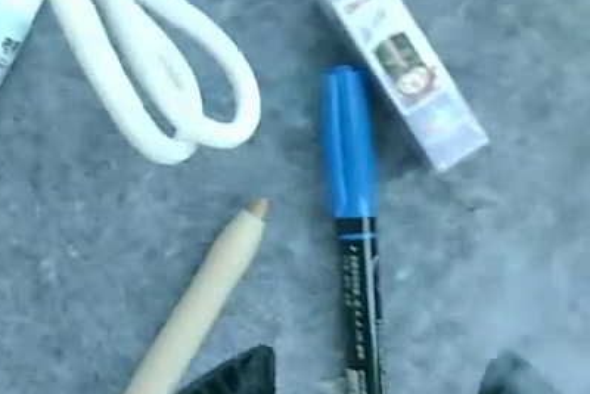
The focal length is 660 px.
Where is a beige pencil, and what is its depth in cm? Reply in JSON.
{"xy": [176, 347], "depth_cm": 18.0}
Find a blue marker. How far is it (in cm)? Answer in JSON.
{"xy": [348, 145], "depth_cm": 17.7}
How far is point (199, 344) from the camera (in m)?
0.184
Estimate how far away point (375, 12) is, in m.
0.174
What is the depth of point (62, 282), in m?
0.187
